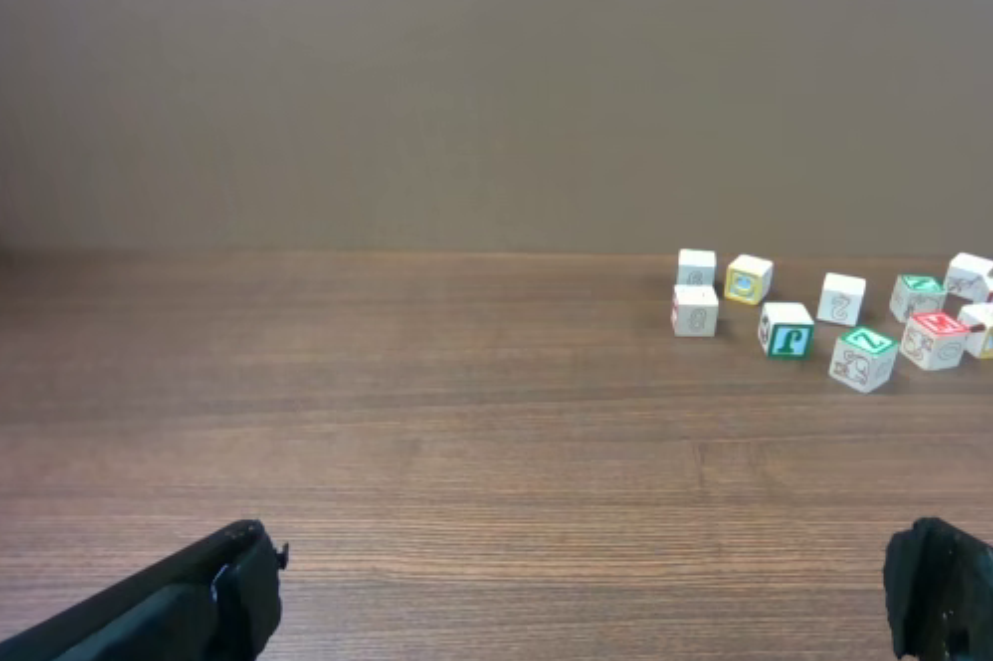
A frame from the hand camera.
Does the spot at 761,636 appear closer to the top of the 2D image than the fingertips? No.
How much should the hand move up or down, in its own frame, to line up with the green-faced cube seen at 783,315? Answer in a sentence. For the arm to point straight at the green-faced cube seen at 783,315, its up/down shift in the gripper's own frame is 12.4 centimetres down.
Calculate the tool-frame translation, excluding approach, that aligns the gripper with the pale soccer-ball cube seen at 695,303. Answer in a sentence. In the end effector's frame, pointing the fingers straight at the pale soccer-ball cube seen at 695,303 calls for a shift of 7.6 centimetres to the right and 12.2 centimetres down.
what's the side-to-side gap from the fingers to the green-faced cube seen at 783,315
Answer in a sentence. Laterally, the green-faced cube seen at 783,315 lies away from the gripper tips by 13.6 centimetres to the right.
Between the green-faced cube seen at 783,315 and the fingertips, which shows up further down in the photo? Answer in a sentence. The fingertips are further down in the photo.
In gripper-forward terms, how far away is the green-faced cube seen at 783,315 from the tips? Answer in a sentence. The green-faced cube seen at 783,315 lies ahead of the gripper tips, along the gripper axis, by 34.8 centimetres.
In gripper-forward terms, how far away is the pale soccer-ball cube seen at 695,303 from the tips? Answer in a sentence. Along the tool axis, the pale soccer-ball cube seen at 695,303 sits beyond the tool tip by 36.5 centimetres.
